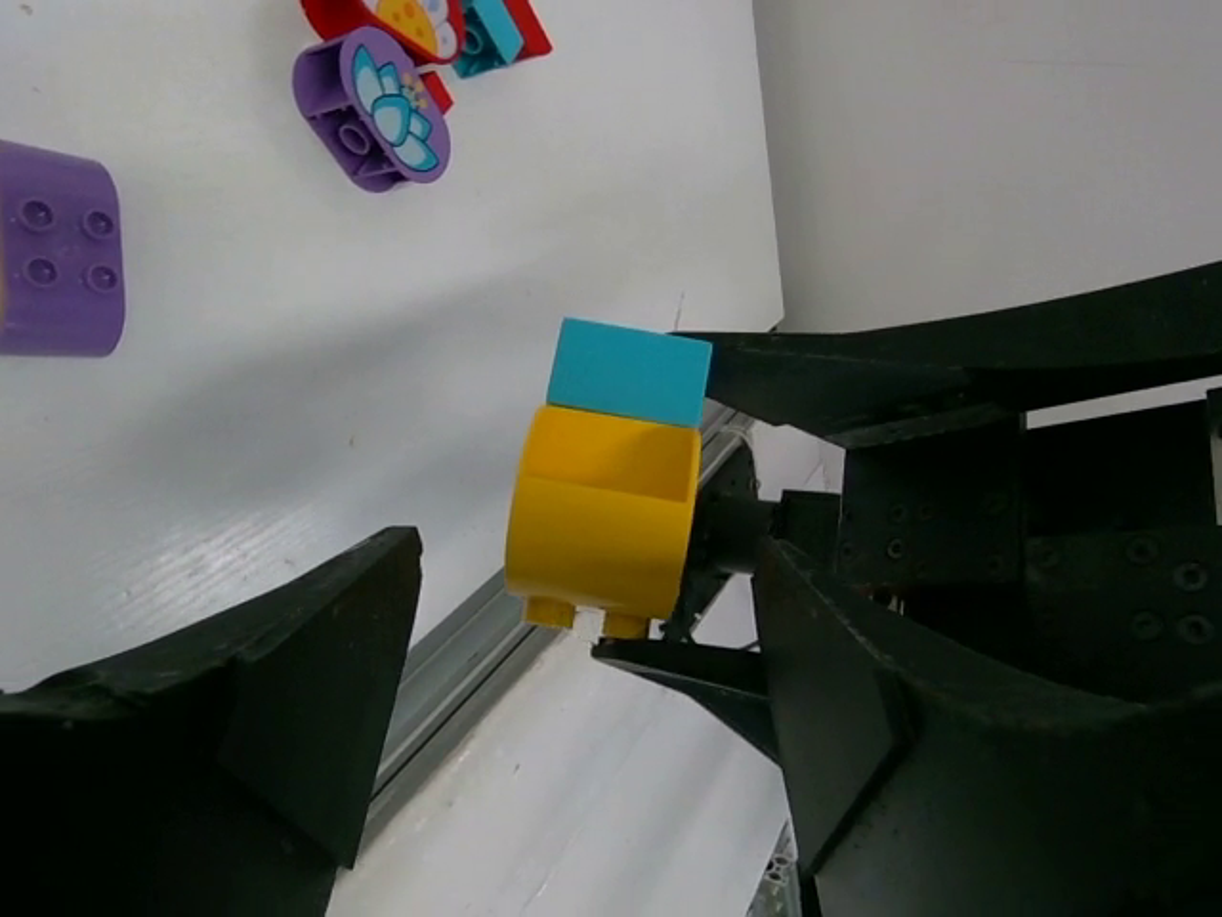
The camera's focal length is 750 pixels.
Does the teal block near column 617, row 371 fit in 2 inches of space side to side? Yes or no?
Yes
